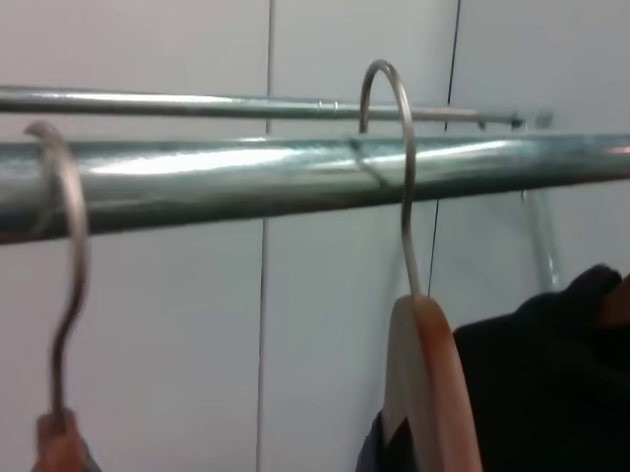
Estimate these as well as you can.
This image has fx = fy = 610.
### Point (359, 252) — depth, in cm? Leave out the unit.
108.3

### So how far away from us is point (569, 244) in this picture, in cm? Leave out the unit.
91.4

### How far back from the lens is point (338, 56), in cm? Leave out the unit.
94.0

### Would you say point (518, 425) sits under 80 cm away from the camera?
yes

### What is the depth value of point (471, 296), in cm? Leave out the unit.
112.3

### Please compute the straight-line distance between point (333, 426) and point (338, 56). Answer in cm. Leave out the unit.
68.0

